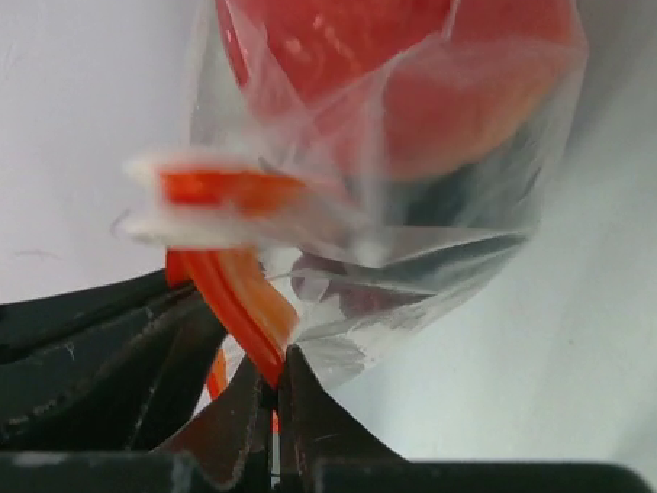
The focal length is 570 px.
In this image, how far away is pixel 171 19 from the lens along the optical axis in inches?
21.22

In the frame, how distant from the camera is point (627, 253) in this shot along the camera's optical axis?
20.5cm

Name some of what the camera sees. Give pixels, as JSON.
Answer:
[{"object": "zip-top bag", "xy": [392, 121]}, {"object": "red fruit", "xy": [392, 19]}]

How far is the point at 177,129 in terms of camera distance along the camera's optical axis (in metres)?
0.599

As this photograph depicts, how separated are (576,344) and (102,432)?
0.616 ft

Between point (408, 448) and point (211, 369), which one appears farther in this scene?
point (408, 448)

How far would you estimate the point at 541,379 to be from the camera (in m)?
0.263

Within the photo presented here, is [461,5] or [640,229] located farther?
[640,229]

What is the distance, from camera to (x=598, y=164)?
204mm

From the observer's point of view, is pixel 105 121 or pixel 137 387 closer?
pixel 137 387

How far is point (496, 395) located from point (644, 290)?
0.374ft

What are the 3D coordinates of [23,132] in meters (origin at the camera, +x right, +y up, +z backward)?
(-0.293, 0.110, -0.522)

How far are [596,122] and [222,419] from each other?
0.169 metres

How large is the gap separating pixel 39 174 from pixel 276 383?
1.739 feet

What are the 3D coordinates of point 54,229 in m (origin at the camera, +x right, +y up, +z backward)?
(-0.297, 0.019, -0.585)

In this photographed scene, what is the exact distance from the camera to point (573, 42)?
0.190 meters

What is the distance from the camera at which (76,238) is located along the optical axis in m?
0.602

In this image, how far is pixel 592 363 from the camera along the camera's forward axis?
234 mm
